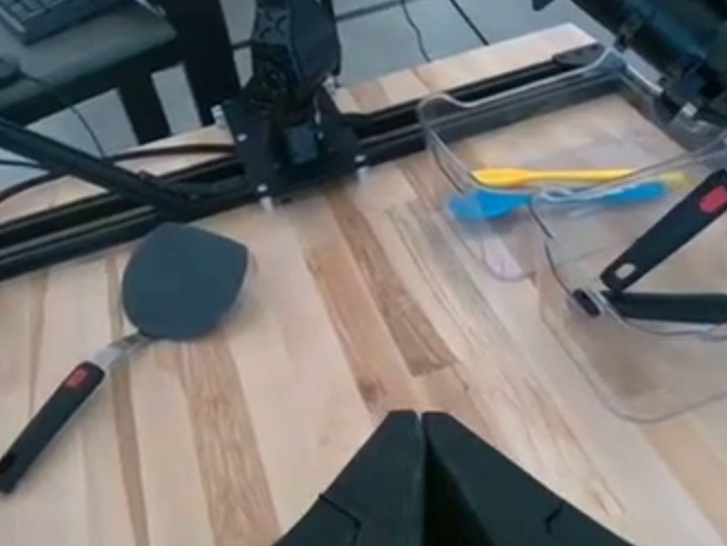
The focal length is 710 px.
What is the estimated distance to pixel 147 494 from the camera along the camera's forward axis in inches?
20.25

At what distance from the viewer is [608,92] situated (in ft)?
2.692

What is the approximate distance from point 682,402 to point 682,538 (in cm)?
10.7

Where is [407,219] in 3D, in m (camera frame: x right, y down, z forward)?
(0.043, -0.052, 0.711)

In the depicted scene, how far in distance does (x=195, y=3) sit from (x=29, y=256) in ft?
1.515

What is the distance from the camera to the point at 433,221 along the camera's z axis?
703 millimetres

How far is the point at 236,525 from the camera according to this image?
1.595 ft

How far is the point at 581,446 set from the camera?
0.497m

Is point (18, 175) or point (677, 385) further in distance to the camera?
point (18, 175)

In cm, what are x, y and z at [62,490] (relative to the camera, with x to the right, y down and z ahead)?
(-23.0, 16.6, 52.6)

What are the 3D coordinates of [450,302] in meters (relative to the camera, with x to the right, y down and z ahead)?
(0.076, 0.026, 0.618)

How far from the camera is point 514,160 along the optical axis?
0.752m

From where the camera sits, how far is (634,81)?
799mm

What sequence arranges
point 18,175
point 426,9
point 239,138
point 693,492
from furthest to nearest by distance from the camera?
point 426,9 → point 18,175 → point 239,138 → point 693,492

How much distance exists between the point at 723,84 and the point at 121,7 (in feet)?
2.830

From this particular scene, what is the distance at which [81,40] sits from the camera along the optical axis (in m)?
0.979

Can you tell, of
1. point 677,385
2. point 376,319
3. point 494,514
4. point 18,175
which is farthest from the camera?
point 18,175

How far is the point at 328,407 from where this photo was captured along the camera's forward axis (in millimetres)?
553

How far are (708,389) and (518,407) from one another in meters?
0.138

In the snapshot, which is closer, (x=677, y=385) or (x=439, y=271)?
(x=677, y=385)

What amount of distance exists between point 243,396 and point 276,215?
0.238 metres

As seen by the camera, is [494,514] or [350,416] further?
[350,416]

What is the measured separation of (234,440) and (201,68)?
683 millimetres
